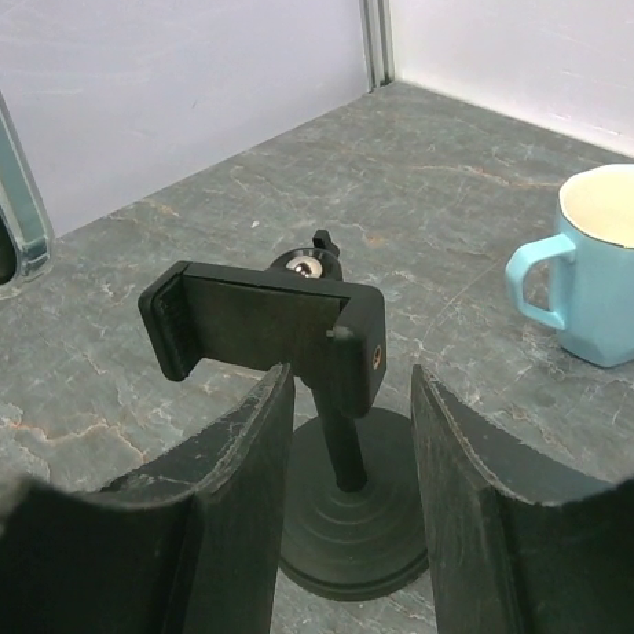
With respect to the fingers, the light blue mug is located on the right.
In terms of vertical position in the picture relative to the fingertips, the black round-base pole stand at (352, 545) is further down.
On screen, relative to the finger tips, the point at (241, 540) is lower.
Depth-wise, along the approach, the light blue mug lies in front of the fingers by 11.9cm.
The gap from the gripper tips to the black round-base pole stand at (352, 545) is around 16.5cm.
